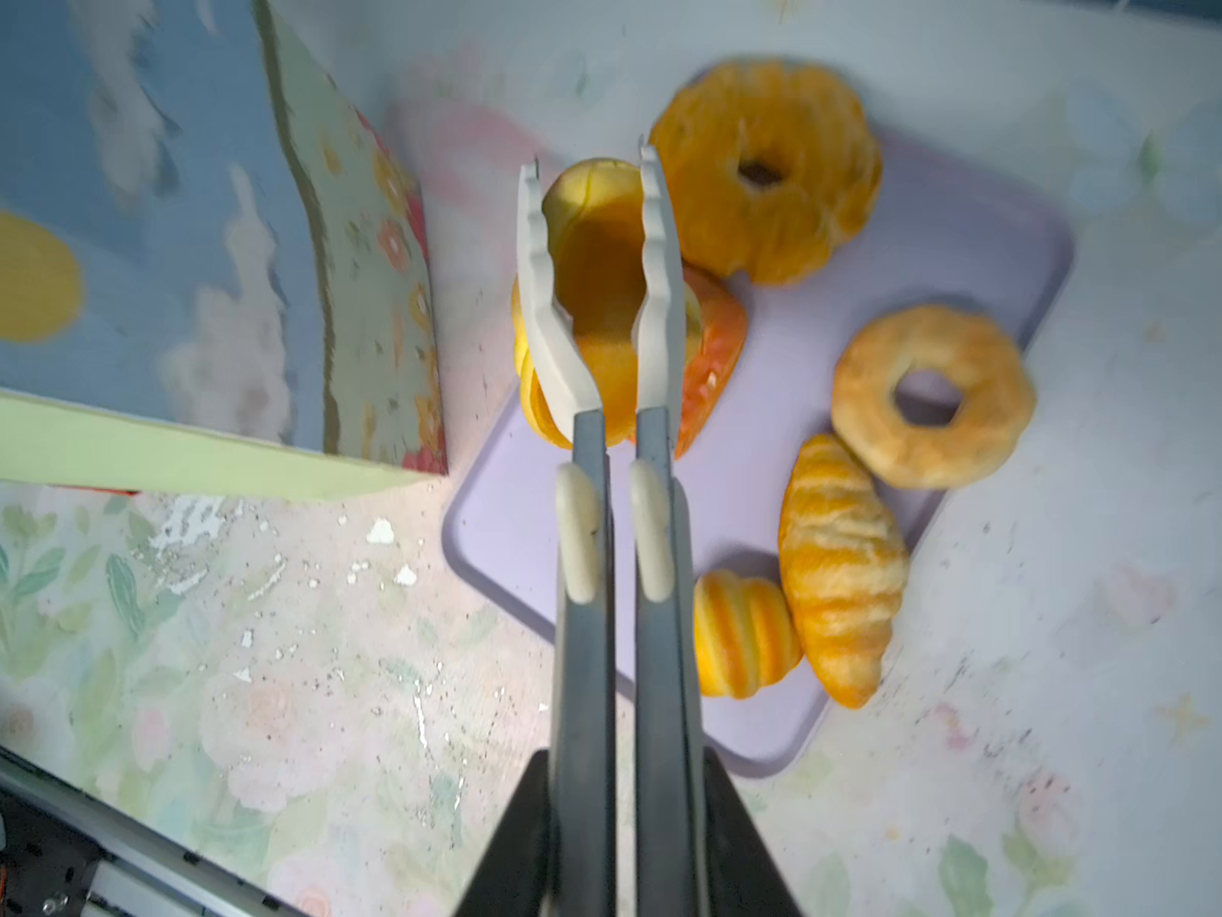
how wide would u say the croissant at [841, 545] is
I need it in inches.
approx. 2.6 in
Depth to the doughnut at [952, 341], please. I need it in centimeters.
approx. 29.9 cm
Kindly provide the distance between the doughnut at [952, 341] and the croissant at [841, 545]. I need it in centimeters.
approx. 13.4 cm
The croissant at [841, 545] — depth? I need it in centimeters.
approx. 27.4 cm
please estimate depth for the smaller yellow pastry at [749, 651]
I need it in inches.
approx. 11.2 in
